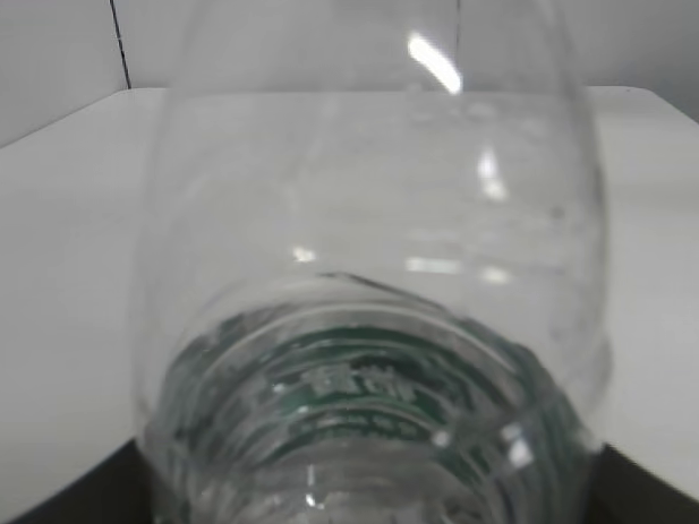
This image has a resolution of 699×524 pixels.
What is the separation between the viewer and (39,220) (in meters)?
0.354

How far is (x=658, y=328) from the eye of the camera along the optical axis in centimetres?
24.1

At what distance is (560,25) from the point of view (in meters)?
0.598

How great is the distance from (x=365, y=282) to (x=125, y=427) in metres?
0.125

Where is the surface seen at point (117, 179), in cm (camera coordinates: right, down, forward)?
(-17.2, -6.1, 41.2)

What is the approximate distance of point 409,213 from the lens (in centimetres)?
34.2

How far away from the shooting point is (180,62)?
2.083ft

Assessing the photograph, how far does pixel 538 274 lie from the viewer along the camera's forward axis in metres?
0.278

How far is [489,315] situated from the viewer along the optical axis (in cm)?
25.0

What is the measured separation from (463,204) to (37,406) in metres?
0.252

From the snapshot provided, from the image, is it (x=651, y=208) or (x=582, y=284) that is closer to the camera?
(x=582, y=284)

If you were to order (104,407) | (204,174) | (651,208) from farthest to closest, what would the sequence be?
(204,174)
(651,208)
(104,407)

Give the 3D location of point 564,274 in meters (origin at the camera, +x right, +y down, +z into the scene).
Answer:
(0.106, 0.006, 0.278)

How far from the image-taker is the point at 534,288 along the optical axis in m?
0.269

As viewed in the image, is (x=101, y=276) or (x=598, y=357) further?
(x=101, y=276)

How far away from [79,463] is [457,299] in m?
0.165

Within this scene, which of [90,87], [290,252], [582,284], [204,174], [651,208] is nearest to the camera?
[582,284]

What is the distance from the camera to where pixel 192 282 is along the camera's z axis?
28.2cm

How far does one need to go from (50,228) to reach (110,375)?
16.1 centimetres

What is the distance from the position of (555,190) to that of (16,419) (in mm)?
320

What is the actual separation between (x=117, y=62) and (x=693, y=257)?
63.2 centimetres

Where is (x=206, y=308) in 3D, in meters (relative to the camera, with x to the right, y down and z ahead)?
(-0.067, 0.022, 0.263)

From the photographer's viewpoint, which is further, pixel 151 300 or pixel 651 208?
pixel 651 208
